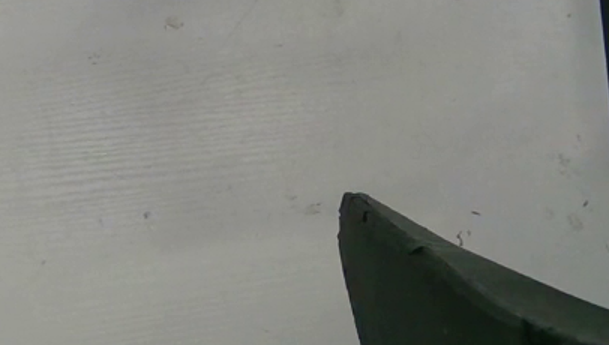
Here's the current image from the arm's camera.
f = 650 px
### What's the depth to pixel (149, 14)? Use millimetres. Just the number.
295

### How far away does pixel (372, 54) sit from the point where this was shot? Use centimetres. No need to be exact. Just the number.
33

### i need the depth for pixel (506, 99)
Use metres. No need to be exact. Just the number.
0.35

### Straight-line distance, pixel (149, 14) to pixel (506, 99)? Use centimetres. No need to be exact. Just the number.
18

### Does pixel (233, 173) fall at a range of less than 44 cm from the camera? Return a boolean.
true

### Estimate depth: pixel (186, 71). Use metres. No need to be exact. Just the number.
0.31

